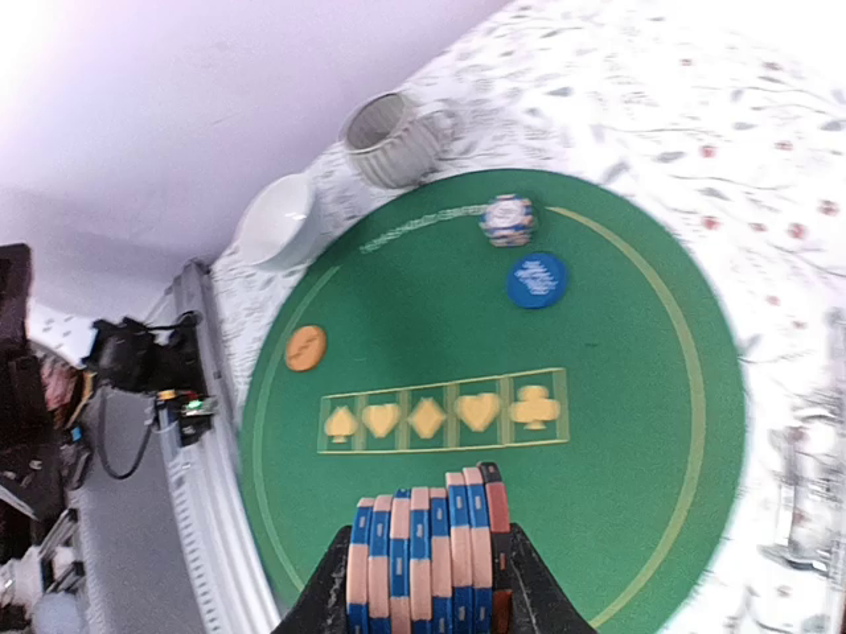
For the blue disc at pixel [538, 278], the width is 1.9 in.
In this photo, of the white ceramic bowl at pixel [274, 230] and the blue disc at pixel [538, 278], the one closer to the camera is the blue disc.
